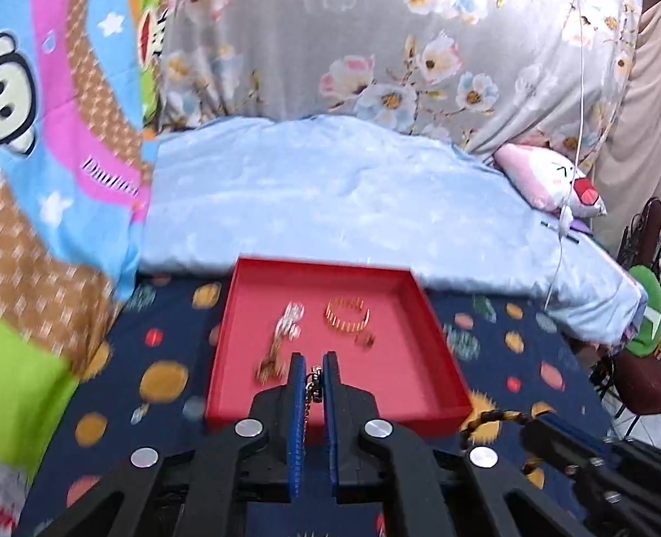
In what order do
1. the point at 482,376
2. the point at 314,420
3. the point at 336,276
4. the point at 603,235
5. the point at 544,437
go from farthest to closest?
the point at 603,235 → the point at 336,276 → the point at 482,376 → the point at 314,420 → the point at 544,437

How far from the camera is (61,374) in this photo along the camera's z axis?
0.249 meters

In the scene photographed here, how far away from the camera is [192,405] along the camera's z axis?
0.289 m

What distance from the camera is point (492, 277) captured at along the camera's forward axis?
529mm

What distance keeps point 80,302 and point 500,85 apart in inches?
52.74

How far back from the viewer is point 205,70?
3.057ft

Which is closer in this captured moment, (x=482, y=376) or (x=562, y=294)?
(x=482, y=376)

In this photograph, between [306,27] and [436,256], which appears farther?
[306,27]

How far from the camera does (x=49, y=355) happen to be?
24.3 centimetres

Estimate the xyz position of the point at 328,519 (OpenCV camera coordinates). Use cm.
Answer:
(0.1, 20.3, 22.2)

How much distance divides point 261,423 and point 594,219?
147.2cm

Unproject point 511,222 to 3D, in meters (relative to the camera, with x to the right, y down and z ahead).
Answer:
(0.469, -0.119, 0.786)

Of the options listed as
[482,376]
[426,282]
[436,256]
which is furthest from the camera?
[436,256]

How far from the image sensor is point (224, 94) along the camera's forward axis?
1.003 m

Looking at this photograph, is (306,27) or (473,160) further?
(473,160)

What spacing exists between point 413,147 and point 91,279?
1044mm

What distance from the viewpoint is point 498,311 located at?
509mm

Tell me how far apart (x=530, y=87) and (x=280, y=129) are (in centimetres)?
93.5

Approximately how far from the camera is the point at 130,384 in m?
0.291

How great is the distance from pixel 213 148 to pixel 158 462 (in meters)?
0.885

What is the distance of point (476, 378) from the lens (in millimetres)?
379

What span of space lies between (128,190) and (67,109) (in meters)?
0.198

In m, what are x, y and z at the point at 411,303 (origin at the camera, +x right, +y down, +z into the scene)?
(0.110, 0.047, 0.449)
